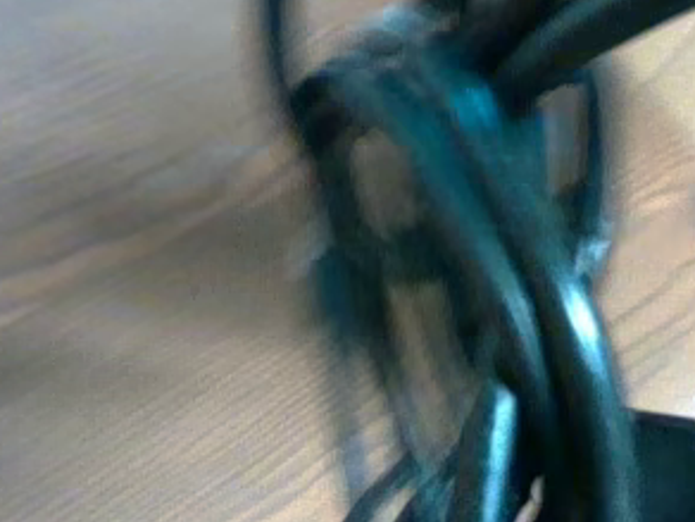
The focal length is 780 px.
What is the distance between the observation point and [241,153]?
0.56 meters

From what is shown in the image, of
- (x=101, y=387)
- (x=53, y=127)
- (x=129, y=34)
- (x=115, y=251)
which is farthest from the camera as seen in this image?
(x=129, y=34)

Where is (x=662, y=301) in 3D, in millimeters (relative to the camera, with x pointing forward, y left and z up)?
(639, -273, -35)

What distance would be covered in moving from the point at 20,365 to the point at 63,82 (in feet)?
0.66

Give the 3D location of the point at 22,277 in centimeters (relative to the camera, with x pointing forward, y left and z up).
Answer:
(45.1, 17.4, -1.0)

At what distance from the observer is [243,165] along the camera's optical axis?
21.66 inches

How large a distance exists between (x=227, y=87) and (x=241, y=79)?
0.01 metres

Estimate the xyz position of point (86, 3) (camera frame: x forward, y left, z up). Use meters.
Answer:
(0.580, 0.177, 0.177)

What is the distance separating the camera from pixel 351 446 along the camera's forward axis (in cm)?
46.1

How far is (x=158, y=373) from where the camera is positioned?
0.45 metres

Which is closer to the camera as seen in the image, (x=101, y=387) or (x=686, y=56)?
(x=101, y=387)

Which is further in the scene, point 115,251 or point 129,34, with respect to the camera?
point 129,34

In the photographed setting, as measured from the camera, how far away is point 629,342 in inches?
23.44

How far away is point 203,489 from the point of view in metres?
0.42

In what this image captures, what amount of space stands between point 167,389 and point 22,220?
5.04 inches

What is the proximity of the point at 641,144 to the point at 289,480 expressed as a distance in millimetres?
520

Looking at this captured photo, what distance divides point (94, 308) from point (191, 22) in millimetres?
256

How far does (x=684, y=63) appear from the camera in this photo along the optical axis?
79.3cm

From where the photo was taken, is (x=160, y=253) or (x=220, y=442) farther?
(x=160, y=253)

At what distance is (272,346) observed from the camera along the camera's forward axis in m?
0.48

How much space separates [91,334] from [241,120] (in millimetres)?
200

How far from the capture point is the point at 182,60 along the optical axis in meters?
0.58

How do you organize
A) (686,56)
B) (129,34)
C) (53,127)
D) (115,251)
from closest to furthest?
(115,251) → (53,127) → (129,34) → (686,56)
